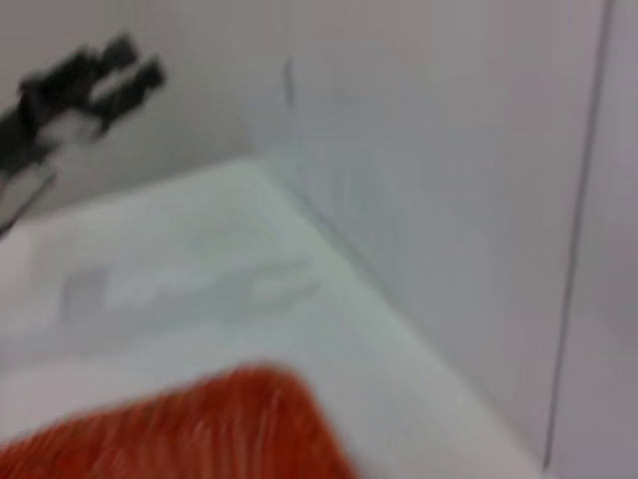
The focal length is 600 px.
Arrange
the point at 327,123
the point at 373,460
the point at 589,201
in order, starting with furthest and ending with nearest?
the point at 327,123 → the point at 373,460 → the point at 589,201

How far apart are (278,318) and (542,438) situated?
24.3cm

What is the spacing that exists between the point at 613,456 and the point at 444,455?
0.11 meters

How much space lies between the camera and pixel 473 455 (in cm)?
39.6

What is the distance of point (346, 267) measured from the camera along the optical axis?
1.923 feet

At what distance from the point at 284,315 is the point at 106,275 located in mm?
213

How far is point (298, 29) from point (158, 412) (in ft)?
1.14

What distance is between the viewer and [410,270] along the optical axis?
485 mm

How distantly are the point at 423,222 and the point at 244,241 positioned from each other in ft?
0.87

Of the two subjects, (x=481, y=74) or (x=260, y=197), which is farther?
(x=260, y=197)

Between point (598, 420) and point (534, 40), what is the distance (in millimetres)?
198

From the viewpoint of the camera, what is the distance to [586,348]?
31.4 centimetres

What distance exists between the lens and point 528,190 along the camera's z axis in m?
0.32

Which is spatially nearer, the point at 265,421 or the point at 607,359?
the point at 607,359

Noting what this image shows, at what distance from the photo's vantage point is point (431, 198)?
41.7 centimetres

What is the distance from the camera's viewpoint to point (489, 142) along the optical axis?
33.6 centimetres

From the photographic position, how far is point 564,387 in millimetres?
342

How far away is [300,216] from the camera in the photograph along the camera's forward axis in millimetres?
680

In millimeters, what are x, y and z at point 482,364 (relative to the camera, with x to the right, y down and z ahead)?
(108, 85, 418)

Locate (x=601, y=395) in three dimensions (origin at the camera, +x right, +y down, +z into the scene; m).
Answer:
(0.142, 0.080, 0.314)

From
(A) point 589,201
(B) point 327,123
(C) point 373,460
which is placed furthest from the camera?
(B) point 327,123

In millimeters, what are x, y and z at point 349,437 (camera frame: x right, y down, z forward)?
(16, 136, 420)

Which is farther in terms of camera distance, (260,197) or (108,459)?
(260,197)
